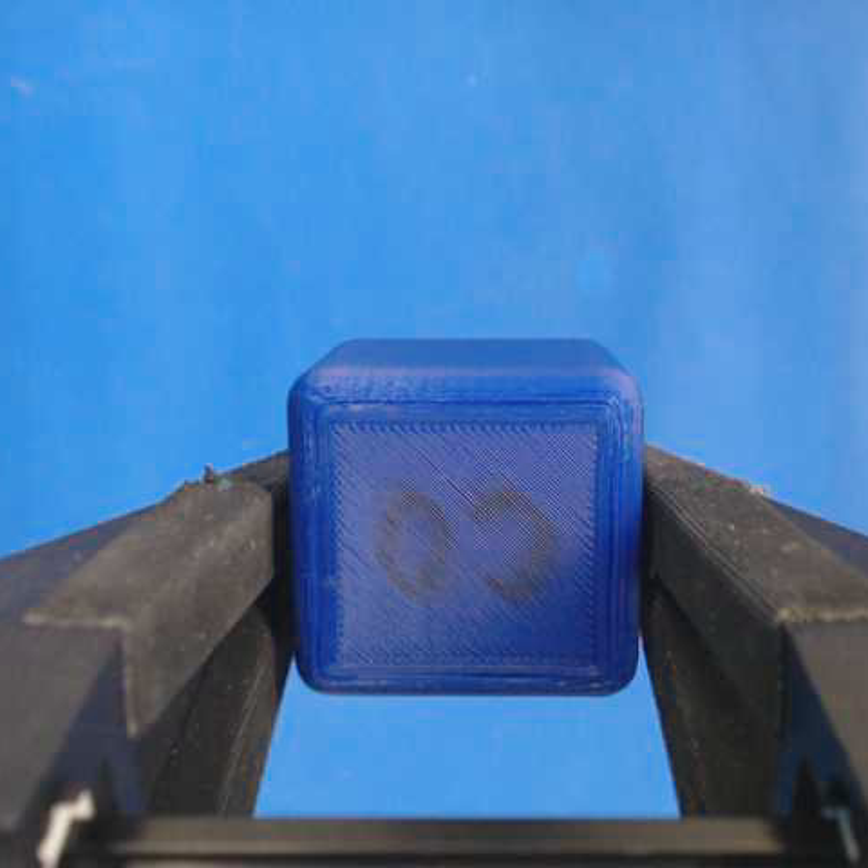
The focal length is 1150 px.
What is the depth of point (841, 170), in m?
0.357
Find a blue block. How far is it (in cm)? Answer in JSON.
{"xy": [467, 471], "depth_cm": 13.1}
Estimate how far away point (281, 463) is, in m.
0.150
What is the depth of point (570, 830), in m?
0.077
